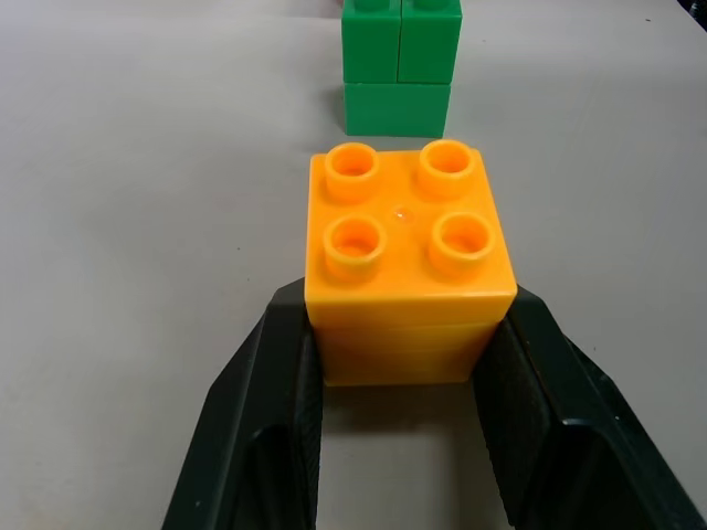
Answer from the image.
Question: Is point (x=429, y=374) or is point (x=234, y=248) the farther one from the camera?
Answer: point (x=234, y=248)

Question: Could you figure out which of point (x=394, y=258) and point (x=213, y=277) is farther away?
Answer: point (x=213, y=277)

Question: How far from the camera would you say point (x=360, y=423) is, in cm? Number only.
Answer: 8.4

